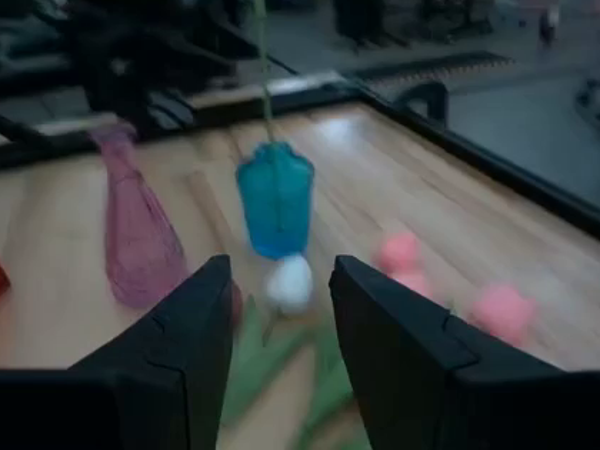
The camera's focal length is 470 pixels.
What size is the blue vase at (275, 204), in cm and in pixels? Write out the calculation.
Real size ≈ 10.3 cm
Edge pixels: (275, 143), (275, 257)
Size in the image = 257 − 143 = 114 px
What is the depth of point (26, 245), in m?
0.48
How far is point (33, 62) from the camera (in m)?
0.98
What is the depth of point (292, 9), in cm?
539.1
